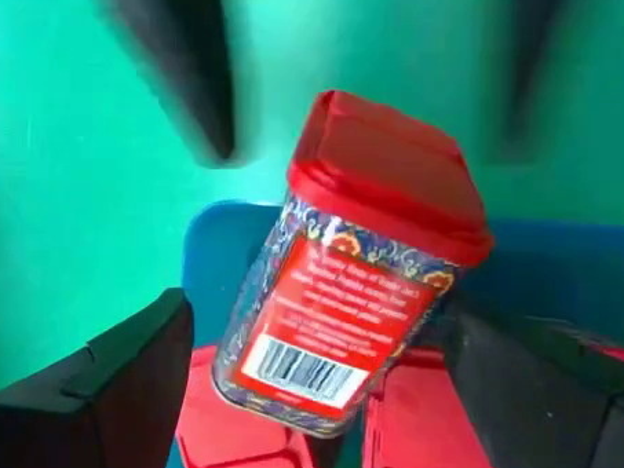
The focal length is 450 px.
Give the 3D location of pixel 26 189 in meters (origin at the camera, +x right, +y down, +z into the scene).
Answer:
(-0.174, -0.027, 0.256)

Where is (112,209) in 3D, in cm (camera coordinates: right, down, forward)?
(-11.6, -1.4, 25.0)

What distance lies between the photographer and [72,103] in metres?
0.255

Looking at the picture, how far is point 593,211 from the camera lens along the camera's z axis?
22.1cm

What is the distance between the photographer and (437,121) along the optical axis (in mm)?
231

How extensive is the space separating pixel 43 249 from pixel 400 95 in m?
0.222

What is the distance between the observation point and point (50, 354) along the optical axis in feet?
0.821

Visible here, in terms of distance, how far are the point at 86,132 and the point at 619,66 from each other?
281 mm

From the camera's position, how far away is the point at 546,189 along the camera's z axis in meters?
0.224

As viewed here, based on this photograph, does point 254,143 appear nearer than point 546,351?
No

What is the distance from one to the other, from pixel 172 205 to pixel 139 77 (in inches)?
3.09

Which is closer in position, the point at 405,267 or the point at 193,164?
the point at 405,267

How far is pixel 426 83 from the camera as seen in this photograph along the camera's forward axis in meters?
0.233

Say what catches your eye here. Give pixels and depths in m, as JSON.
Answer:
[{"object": "red-lidded spice tin", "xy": [357, 270], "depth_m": 0.098}]

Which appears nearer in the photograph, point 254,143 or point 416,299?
point 416,299

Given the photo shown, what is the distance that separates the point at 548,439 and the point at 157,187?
0.223 metres

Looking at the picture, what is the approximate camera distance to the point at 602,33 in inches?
8.80

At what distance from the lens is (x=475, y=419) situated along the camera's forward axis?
92 mm
